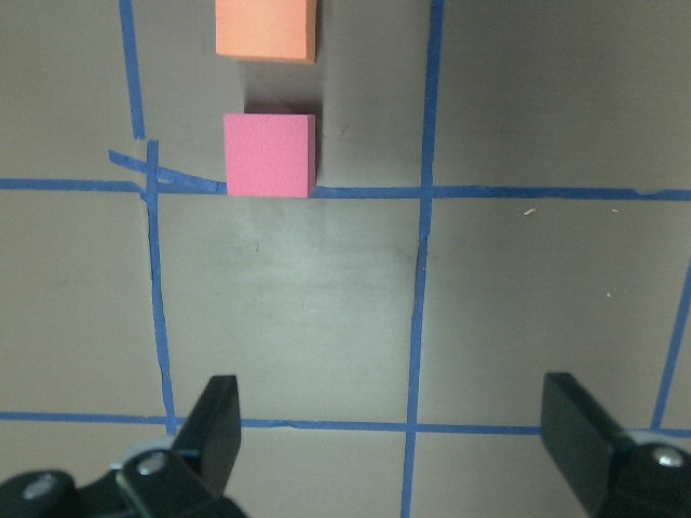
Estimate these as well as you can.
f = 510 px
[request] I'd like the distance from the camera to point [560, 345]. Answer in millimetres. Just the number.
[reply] 472
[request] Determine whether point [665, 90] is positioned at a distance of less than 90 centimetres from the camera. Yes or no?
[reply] yes
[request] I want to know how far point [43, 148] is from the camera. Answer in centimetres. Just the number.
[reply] 42.4
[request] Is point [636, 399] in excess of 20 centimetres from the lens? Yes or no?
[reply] yes
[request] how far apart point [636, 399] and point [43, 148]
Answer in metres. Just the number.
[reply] 0.586
